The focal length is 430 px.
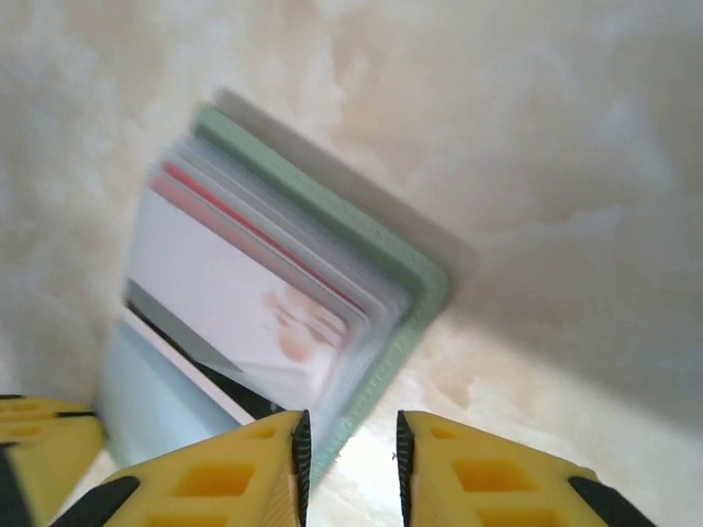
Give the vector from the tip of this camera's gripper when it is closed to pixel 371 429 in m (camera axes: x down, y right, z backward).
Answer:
(0.015, 0.006, -0.041)

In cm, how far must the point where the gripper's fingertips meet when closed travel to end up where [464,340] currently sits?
4.3

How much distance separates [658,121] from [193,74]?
0.146 m

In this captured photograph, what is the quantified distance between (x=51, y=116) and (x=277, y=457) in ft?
0.689

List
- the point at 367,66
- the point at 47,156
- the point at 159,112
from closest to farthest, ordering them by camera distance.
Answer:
the point at 367,66
the point at 159,112
the point at 47,156

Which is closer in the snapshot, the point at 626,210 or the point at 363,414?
the point at 626,210

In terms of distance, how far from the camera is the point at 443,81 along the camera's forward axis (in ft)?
0.382

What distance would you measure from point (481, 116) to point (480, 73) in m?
0.011

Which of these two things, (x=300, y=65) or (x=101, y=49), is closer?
(x=300, y=65)

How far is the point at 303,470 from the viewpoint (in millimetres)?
91

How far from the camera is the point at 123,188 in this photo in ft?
0.591

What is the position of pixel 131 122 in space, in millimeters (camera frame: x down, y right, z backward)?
(-60, -90, -175)

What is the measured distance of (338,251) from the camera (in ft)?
0.407

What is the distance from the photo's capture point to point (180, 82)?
0.527ft

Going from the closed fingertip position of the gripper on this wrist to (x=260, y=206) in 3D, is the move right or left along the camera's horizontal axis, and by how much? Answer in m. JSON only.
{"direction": "left", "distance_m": 0.028}

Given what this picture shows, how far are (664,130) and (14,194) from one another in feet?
0.896

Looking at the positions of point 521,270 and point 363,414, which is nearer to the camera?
point 521,270

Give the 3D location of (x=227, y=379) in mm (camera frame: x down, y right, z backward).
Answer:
(36, -40, -138)

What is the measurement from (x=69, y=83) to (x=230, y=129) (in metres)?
0.101

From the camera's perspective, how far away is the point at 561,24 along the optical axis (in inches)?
4.04

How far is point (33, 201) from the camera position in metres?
0.212

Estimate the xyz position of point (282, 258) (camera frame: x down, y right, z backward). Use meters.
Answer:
(-0.003, -0.020, -0.124)

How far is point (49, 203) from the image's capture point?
20.6 centimetres

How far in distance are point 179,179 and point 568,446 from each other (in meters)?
0.137

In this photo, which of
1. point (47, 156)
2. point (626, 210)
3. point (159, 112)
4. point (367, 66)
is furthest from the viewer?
point (47, 156)

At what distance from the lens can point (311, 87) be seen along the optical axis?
0.135m

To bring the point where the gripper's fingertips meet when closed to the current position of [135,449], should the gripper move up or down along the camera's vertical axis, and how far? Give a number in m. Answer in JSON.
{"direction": "down", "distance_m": 0.039}
